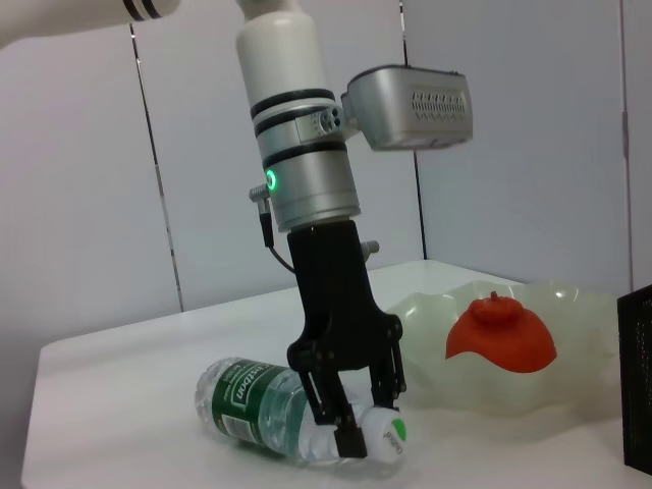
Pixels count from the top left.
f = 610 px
* **real distance the surface at (188, 318) to the surface at (615, 136):** 583 millimeters
* **camera range to the cap seen at (388, 432):** 387 millimeters
* **the surface at (615, 136) depth:** 651 millimeters
* **farther from camera (the surface at (154, 396) vs the surface at (188, 318)):** the surface at (188, 318)
* **depth at the surface at (51, 433):** 545 millimeters
* **depth reading for the surface at (171, 409):** 565 millimeters
* **line length the cap seen at (388, 432) to the surface at (51, 433):** 326 millimeters
* **camera-to-surface at (595, 68) distance:** 658 millimeters
